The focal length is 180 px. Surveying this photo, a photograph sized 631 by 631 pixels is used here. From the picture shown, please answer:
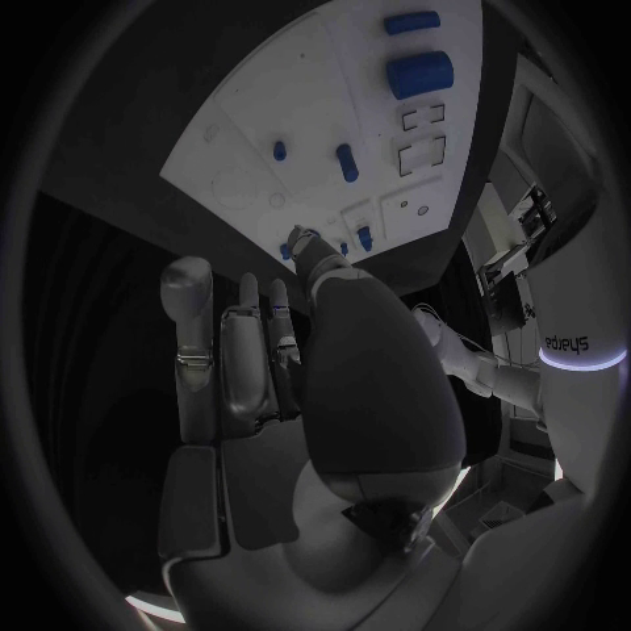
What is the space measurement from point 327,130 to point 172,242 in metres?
0.290

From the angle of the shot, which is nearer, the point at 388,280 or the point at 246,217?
the point at 246,217

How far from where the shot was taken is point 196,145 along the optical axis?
13.7 cm

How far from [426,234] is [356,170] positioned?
11.75 inches

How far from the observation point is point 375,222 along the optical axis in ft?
0.986

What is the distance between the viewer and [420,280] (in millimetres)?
616

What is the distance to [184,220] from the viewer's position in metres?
0.224

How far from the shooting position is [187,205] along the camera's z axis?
20.4 cm

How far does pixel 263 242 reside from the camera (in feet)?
1.023

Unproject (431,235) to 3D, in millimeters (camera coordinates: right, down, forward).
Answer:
(298, -156, 362)

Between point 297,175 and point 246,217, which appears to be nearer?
point 297,175

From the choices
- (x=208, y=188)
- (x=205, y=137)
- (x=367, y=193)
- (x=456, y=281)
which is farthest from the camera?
(x=456, y=281)

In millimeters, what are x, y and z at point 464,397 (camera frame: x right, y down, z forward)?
(1171, 505, 993)

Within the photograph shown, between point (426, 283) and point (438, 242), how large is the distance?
1.016 ft

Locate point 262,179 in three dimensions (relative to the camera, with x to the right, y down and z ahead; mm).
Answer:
(-64, -142, 202)

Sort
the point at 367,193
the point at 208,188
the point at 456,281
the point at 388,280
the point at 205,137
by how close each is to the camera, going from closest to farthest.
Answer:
the point at 205,137 → the point at 208,188 → the point at 367,193 → the point at 388,280 → the point at 456,281

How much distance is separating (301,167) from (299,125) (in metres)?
0.048

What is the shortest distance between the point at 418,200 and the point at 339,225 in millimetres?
148

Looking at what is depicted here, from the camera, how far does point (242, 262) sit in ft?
1.166

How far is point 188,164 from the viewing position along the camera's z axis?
152 millimetres

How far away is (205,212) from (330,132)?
0.651 feet

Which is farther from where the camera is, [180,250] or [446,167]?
[180,250]

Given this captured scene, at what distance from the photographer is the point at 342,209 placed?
0.891ft
